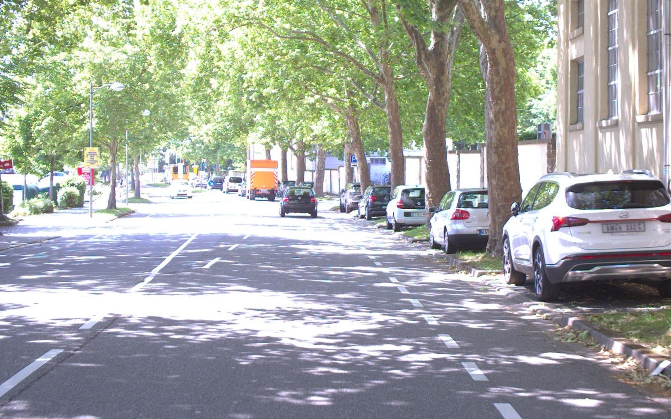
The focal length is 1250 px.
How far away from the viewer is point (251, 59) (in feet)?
185

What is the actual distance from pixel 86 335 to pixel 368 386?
3734 mm

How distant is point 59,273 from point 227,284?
365 centimetres

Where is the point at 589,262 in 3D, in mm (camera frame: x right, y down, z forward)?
(3173, 656, 15534)

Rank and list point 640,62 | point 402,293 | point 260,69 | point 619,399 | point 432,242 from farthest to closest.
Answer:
point 260,69 > point 432,242 > point 640,62 > point 402,293 > point 619,399

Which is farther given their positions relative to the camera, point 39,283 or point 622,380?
point 39,283

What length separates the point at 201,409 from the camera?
843 cm

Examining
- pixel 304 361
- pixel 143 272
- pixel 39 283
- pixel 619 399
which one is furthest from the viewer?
pixel 143 272

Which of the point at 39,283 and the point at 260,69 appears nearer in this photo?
the point at 39,283

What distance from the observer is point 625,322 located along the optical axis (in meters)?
12.8

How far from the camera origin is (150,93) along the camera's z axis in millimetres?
59495

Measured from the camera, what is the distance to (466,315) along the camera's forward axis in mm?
14694

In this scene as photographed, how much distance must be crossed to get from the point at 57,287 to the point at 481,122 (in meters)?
34.6

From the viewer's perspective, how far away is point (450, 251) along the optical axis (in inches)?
1086

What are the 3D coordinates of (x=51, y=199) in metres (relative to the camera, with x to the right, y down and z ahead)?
(-13.24, -0.44, 58.17)

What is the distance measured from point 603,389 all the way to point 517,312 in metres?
5.88

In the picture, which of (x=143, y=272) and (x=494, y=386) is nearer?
(x=494, y=386)

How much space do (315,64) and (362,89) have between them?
30.8 feet

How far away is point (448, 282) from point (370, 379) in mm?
10008

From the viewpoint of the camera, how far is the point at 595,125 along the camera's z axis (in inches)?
1198

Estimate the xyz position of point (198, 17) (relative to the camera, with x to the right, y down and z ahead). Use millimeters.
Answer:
(-4729, -6611, 43033)

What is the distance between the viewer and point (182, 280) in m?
18.5

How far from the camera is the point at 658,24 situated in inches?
1002
